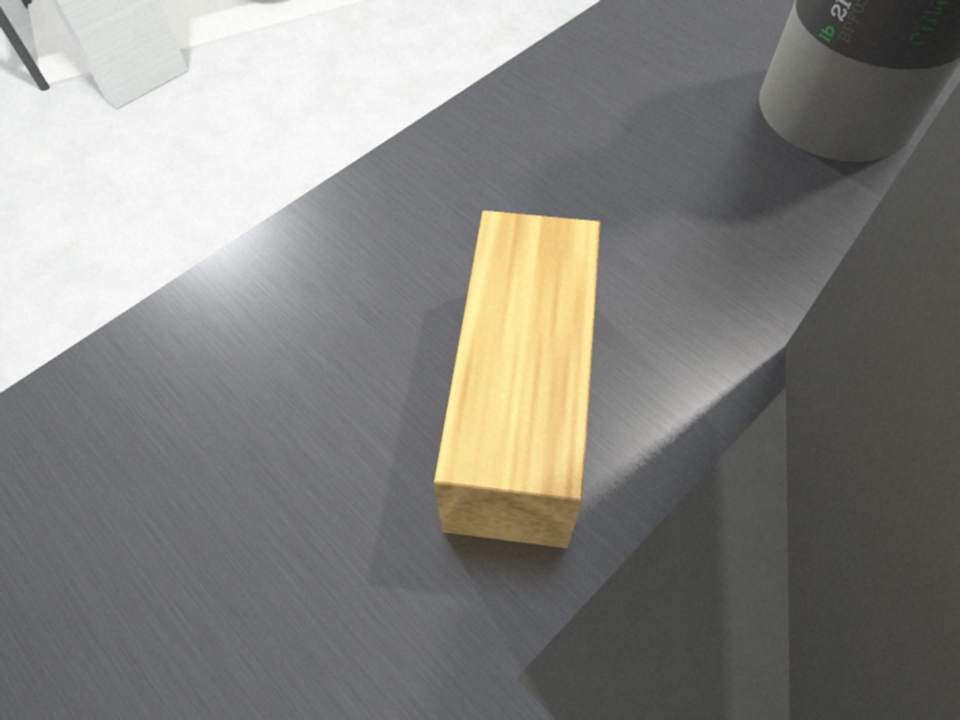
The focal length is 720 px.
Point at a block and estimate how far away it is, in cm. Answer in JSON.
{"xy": [521, 383], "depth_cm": 17.9}
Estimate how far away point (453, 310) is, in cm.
23.6
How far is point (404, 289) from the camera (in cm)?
24.0
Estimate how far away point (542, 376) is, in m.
0.180
